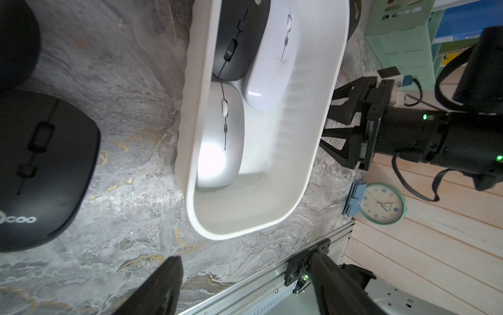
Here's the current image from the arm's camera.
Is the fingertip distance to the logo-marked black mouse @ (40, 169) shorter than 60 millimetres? No.
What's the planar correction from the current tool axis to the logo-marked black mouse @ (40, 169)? Left by 122 millimetres; up by 37 millimetres.
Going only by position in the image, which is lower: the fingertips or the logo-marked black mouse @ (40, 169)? The fingertips.
